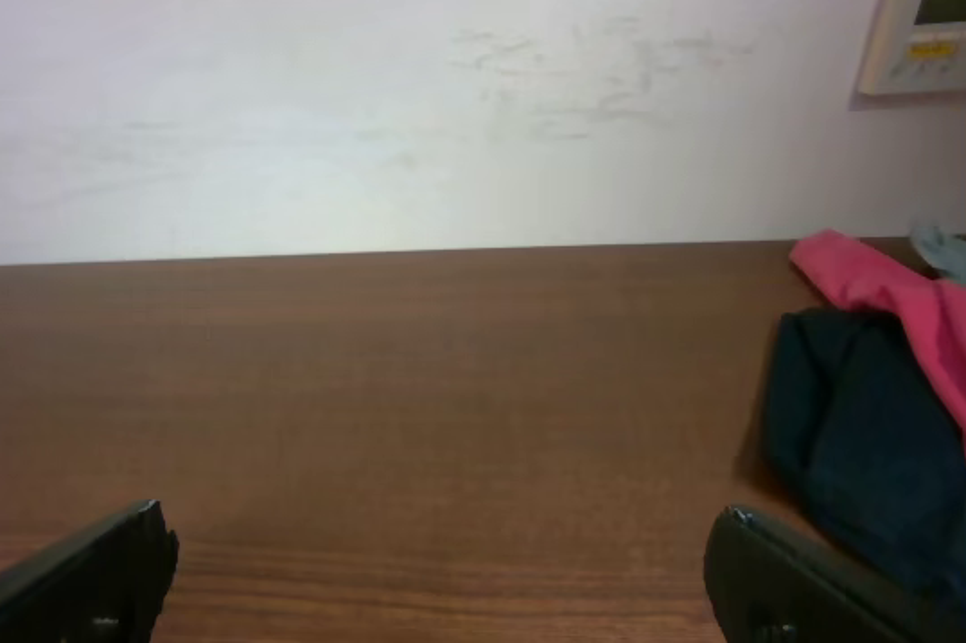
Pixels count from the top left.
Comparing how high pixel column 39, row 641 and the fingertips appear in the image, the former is lower.
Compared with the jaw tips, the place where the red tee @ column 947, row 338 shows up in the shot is higher.
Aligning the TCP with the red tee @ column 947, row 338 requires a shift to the right.
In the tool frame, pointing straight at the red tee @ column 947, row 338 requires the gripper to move down.
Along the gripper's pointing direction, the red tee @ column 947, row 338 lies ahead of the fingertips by 24.9 centimetres.
